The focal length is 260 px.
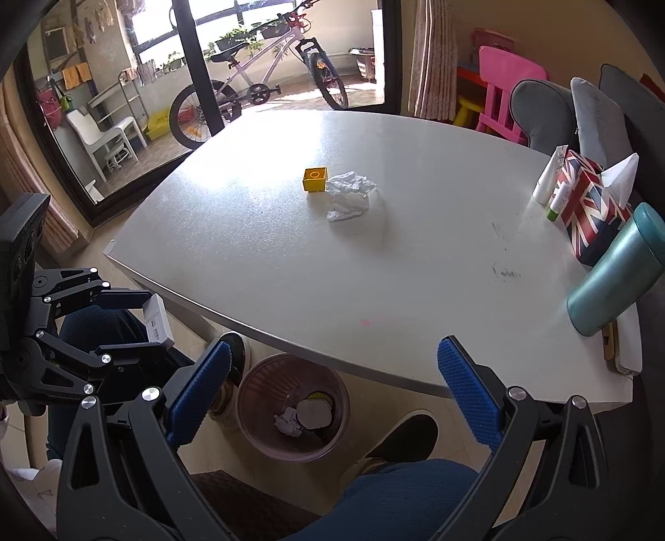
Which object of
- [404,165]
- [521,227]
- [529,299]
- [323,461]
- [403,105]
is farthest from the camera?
[403,105]

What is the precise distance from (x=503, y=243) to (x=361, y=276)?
7.36 inches

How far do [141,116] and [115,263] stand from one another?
9.438 ft

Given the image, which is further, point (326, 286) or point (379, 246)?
point (379, 246)

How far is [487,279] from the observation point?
0.242 metres

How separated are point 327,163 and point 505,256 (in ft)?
0.982

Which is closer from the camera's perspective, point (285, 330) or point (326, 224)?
point (285, 330)

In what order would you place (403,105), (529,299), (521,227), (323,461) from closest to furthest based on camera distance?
(529,299), (521,227), (323,461), (403,105)

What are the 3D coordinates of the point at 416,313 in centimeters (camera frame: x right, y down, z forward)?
(7.8, 4.2, 23.0)

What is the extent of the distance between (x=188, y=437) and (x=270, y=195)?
34.0 cm

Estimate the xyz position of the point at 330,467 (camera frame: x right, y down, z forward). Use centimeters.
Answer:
(-0.6, 47.7, 48.5)

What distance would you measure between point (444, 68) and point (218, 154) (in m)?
1.226

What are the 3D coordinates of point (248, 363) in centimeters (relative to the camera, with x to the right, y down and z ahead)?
(-23.5, 26.0, 64.8)

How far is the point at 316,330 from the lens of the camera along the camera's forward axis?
0.231 m

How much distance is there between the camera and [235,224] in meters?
0.328

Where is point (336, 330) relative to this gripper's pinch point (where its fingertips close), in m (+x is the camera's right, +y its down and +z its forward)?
(0.002, 0.019, 0.100)

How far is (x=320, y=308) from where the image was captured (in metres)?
0.244

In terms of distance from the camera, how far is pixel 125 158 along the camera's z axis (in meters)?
1.793

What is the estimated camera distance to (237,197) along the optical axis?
1.196ft

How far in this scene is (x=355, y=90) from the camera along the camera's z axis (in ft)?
6.316

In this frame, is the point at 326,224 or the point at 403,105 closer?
the point at 326,224

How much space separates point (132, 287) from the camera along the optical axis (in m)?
0.878

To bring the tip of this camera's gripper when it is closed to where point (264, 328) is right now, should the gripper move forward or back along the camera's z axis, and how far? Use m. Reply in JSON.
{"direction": "forward", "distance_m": 0.107}

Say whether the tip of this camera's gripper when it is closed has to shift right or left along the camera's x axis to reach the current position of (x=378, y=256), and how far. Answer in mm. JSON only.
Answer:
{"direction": "right", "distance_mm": 48}

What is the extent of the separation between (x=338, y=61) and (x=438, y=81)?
1680 mm

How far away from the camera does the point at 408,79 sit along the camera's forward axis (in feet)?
3.801

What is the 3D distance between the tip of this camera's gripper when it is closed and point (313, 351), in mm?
100
